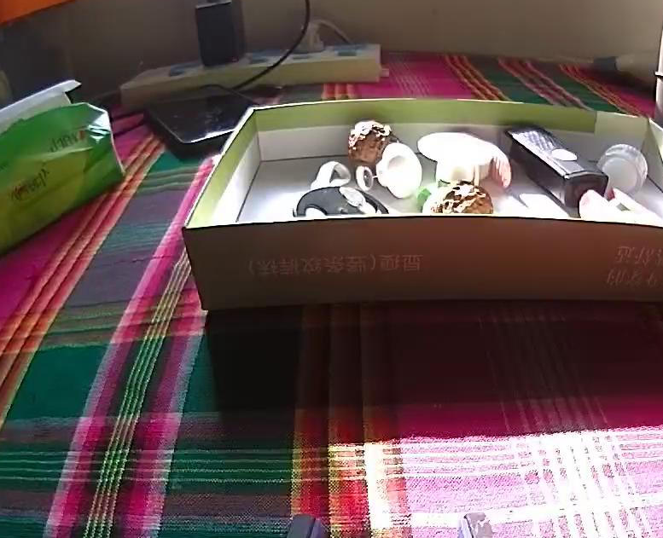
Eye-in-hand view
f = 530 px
the shallow cardboard box at [475, 266] vs the charger at [220, 32] farther:
charger
the green tissue pack at [23, 185] depth value (millimeters):
271
the white cup at [400, 168] camera depth (millimeters):
248
the point at [647, 435] vs the black rectangular case at [552, 164] nearer:
point at [647, 435]
the shallow cardboard box at [475, 266] distance from the point at [348, 517] (millimeters):
96
depth margin the point at [594, 332] over the point at [480, 465] (millimeters):
41
